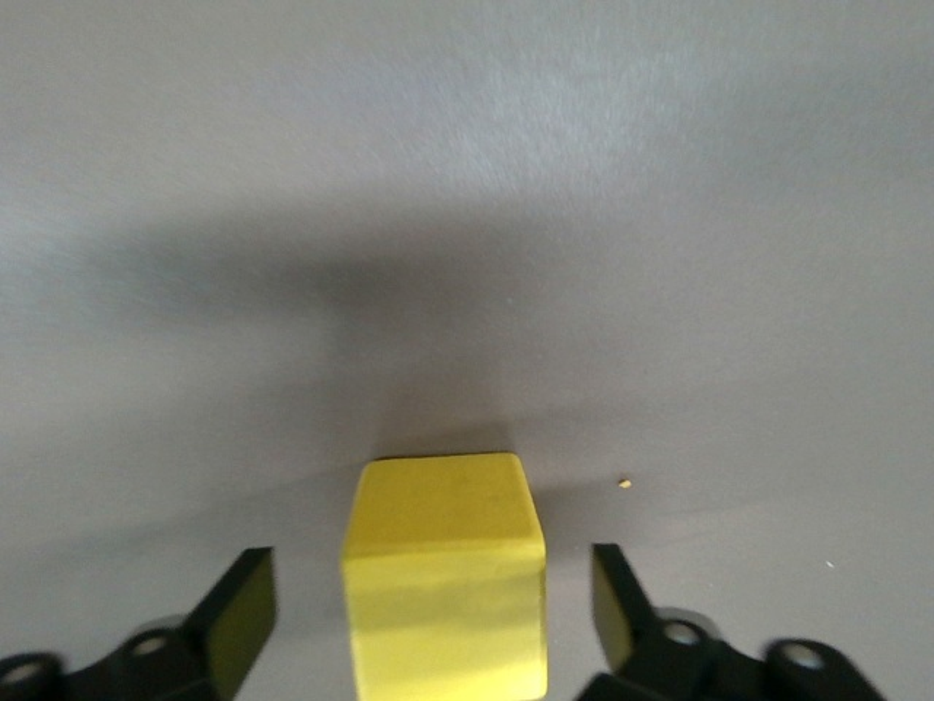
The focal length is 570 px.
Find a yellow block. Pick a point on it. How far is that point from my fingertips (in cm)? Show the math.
Where the fingertips would meet: at (433, 558), depth ≈ 16.4 cm
Yellow block: at (445, 544), depth ≈ 13.0 cm
Ahead = object depth − fingertip depth = 13.0 − 16.4 = -3.4 cm
Right of the fingertips ≈ 0.5 cm
Down from the fingertips ≈ -1.6 cm
Total distance = √(ahead² + right² + down²) = √((-3.4)² + 0.5² + (-1.6)²) = 3.8 cm
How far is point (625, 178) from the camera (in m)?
0.16
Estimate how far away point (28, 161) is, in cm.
15.0
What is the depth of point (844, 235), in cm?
16.5
